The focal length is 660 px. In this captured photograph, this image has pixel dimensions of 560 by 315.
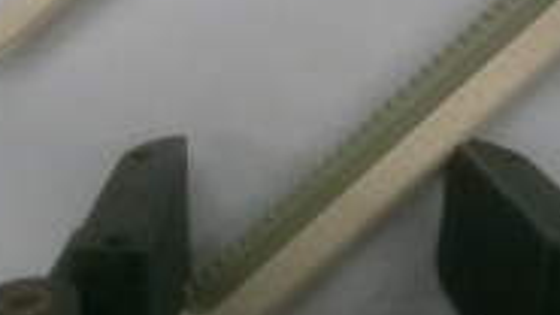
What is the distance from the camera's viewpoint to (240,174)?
0.11 m

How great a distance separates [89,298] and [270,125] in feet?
0.16

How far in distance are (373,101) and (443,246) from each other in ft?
0.08

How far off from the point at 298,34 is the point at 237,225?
0.107 feet

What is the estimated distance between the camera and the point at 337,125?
0.351 feet

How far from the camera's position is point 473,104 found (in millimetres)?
105

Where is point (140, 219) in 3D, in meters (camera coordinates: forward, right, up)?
(0.071, -0.015, -0.007)

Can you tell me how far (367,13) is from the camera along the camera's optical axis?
0.349 feet

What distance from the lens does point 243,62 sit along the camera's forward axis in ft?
0.35

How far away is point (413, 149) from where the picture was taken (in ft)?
0.35

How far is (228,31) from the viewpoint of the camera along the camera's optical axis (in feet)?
0.35

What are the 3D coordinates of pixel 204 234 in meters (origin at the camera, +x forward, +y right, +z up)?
(0.108, -0.012, -0.013)

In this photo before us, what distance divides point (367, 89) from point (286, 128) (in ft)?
0.05

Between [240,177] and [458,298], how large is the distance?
0.128 ft

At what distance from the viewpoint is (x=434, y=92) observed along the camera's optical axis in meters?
0.11

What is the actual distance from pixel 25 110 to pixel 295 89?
0.146 ft

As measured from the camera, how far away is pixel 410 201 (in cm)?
10.7

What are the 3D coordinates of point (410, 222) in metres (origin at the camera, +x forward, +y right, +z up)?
(0.107, 0.021, -0.010)
